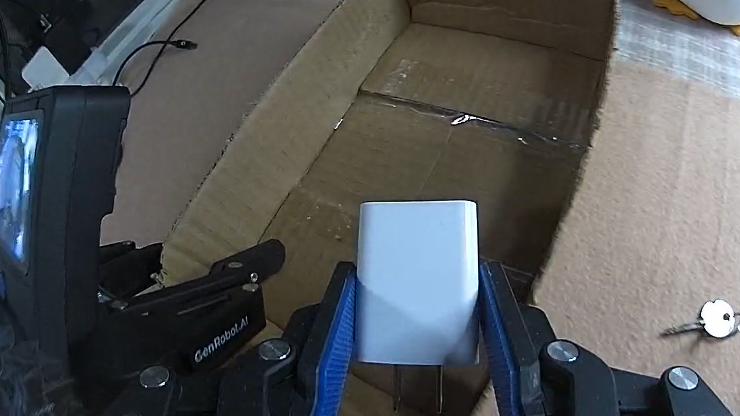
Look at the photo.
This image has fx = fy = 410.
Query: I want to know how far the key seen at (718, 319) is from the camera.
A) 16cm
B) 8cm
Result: A) 16cm
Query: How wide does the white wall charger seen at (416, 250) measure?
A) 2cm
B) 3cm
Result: B) 3cm
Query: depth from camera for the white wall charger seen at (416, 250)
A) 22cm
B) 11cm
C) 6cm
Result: B) 11cm
